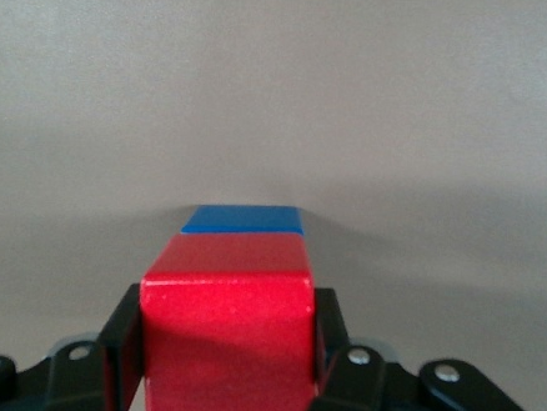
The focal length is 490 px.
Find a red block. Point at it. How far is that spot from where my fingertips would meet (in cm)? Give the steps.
Where the fingertips would meet: at (236, 314), depth ≈ 16.4 cm
Red block: at (227, 299), depth ≈ 13.4 cm
Ahead = object depth − fingertip depth = 13.4 − 16.4 = -3.0 cm
Right of the fingertips ≈ 0.0 cm
Down from the fingertips ≈ -1.5 cm
Distance = √(ahead² + right² + down²) = √((-3.0)² + 0.0² + (-1.5)²) = 3.4 cm
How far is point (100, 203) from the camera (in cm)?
23.7
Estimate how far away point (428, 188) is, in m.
0.234
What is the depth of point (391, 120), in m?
0.232
